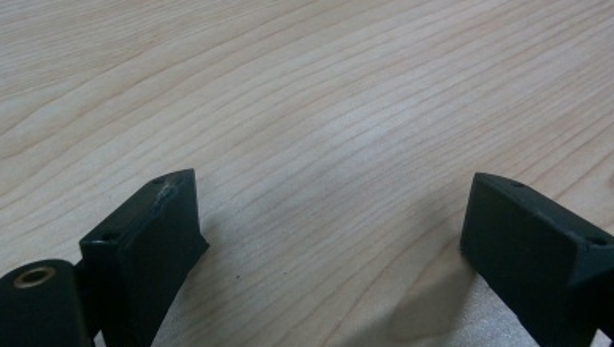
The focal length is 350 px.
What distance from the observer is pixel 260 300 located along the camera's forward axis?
0.094 m

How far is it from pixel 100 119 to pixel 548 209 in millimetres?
135

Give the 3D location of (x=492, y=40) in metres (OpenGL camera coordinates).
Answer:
(0.076, 0.055, -0.143)

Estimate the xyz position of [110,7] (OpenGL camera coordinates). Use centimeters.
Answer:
(-8.6, 7.3, -14.9)

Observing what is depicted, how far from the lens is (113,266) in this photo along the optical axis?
0.059m

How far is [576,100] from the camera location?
0.424 feet

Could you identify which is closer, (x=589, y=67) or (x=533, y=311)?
(x=533, y=311)

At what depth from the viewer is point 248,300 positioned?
0.094m

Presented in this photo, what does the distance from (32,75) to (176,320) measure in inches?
4.39

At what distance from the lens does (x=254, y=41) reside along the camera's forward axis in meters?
0.140

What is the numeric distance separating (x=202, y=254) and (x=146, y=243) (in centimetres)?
3.5

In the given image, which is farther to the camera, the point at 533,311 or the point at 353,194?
the point at 353,194

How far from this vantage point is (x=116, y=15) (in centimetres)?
14.6

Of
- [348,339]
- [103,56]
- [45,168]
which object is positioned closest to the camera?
[348,339]

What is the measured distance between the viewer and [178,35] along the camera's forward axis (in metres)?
0.141

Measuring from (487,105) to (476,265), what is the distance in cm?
6.4

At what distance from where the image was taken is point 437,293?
0.314ft

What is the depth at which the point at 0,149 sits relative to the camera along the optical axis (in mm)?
114

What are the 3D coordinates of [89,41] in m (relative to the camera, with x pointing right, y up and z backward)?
(-0.089, 0.054, -0.139)

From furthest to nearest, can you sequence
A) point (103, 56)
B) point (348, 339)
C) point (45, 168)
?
point (103, 56) > point (45, 168) > point (348, 339)

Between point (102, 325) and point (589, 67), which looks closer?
point (102, 325)

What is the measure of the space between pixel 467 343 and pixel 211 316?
0.068 metres

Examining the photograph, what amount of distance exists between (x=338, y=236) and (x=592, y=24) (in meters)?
0.146
